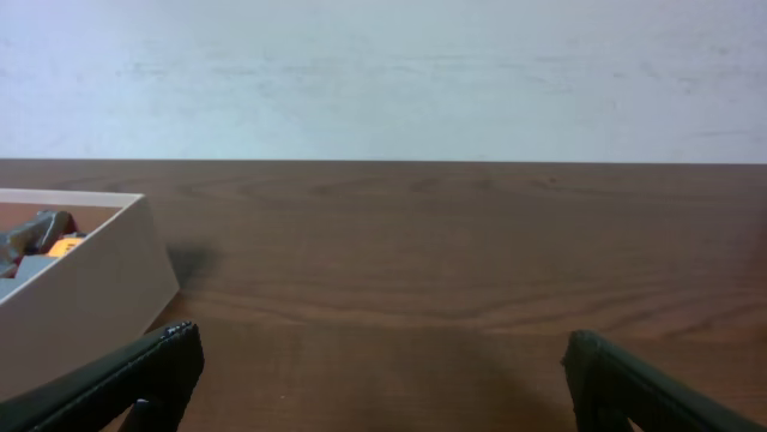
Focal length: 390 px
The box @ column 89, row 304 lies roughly 10.2 inches from the fingertips.
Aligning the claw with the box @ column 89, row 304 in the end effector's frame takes 7.8 inches to the left and 3.6 inches down.
